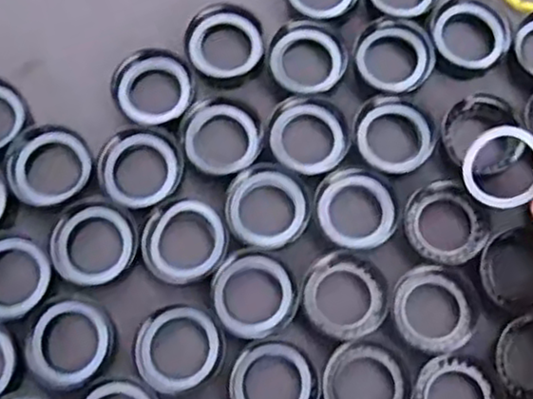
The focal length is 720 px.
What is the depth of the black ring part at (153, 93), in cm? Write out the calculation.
Edges: (110, 88), (195, 88)
Actual size: about 7.0 cm
Size in pixels = 195 - 110 = 85 px
Distance from the camera = focal length * actual size / size in pixels = 720 * 7.0 / 85 = 59.3 cm
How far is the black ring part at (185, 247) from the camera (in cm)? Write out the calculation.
Edges: (141, 242), (229, 242)
Actual size: about 7.0 cm
Size in pixels = 229 - 141 = 88 px
Distance from the camera = focal length * actual size / size in pixels = 720 * 7.0 / 88 = 57.3 cm
